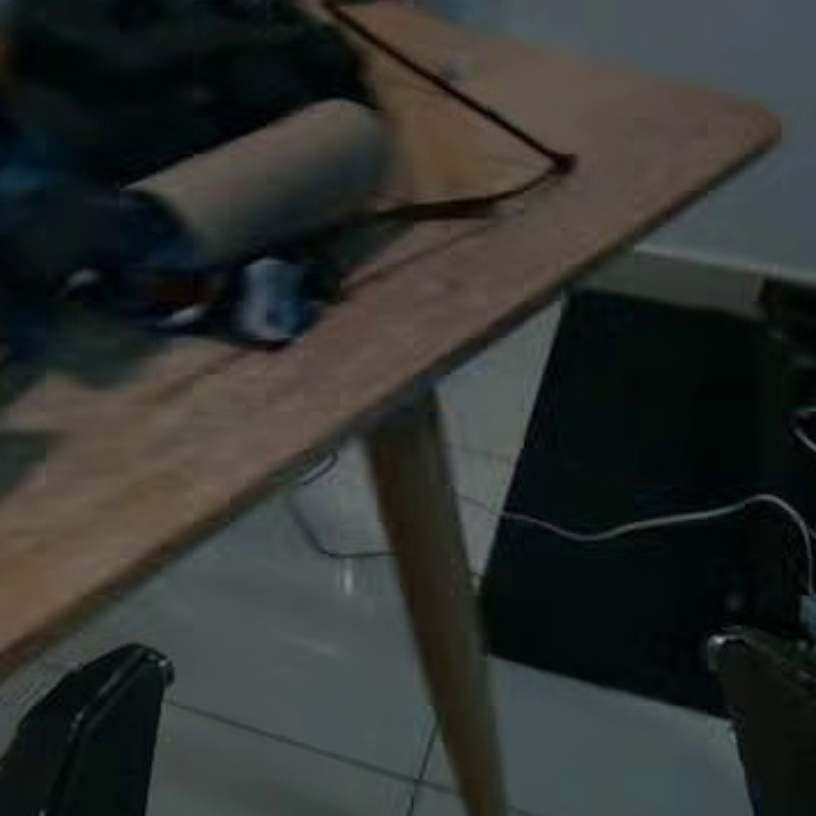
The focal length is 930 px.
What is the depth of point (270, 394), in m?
0.23
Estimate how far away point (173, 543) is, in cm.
19.9
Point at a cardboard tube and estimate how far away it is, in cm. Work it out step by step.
Location: (297, 175)
Edge pixels: (248, 135), (293, 238)
Apparent span = √((293 − 248)² + (238 − 135)²) = 112 px
Real span ≈ 3.0 cm
Depth = focal length × real span ÷ apparent span = 930 × 3.0 ÷ 112 = 24.9 cm
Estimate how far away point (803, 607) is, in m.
1.08
